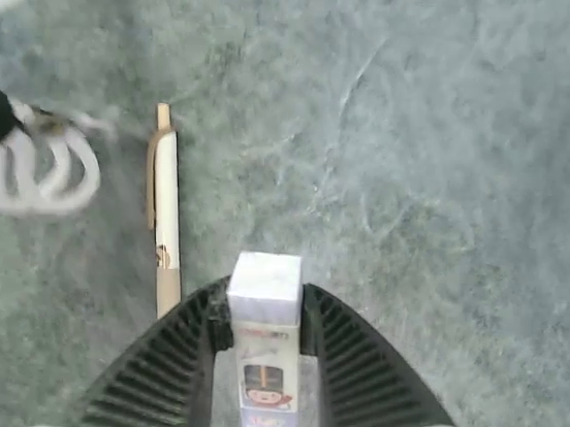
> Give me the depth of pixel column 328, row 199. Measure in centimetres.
about 24 centimetres
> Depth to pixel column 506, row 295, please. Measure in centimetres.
about 24 centimetres
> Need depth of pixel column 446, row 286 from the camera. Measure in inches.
about 9 inches
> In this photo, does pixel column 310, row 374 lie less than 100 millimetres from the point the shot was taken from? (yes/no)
no
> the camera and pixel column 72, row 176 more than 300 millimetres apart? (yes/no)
no
